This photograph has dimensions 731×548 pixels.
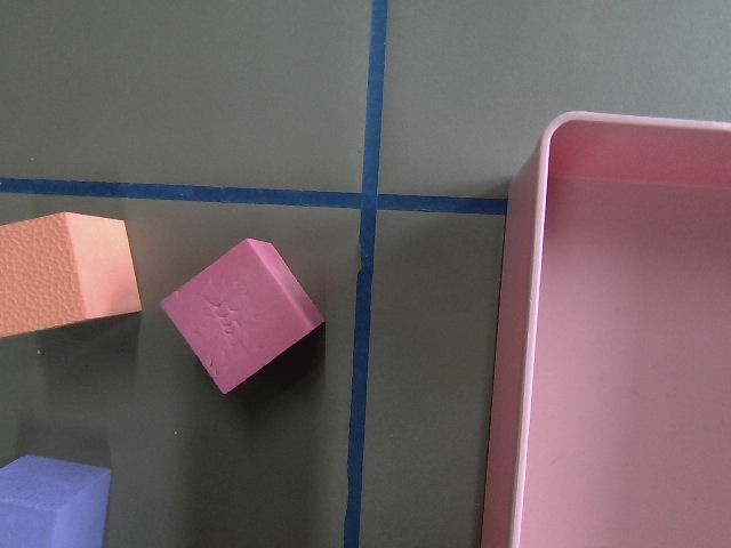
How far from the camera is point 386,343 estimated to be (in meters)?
0.340

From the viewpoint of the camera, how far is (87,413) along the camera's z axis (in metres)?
0.351

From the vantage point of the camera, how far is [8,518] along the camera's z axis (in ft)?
0.966

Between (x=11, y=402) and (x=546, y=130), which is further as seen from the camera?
(x=11, y=402)

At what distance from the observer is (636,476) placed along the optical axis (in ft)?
1.086

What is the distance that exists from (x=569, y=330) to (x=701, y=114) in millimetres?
157

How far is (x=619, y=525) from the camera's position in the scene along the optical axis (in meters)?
0.332

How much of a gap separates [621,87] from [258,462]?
333mm

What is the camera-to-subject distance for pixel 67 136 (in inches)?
13.67

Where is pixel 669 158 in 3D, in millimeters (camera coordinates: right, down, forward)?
(158, -60, 275)

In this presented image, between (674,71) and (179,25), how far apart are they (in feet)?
1.031

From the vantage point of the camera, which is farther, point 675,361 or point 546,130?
point 675,361

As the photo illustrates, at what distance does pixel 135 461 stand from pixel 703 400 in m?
0.367

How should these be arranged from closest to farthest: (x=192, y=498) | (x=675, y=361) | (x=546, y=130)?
(x=546, y=130)
(x=675, y=361)
(x=192, y=498)

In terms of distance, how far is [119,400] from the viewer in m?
0.350

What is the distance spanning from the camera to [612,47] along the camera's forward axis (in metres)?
0.328

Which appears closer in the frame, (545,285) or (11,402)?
(545,285)

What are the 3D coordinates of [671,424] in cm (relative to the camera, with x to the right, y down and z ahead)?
(19.0, 9.5, 32.9)

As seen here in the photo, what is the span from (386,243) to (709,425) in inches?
9.11

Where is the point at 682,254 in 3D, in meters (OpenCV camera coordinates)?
(0.195, -0.011, 0.326)

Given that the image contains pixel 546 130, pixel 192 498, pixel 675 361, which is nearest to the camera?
pixel 546 130

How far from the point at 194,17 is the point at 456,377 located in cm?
28.7

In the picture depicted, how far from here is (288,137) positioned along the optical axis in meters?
0.340
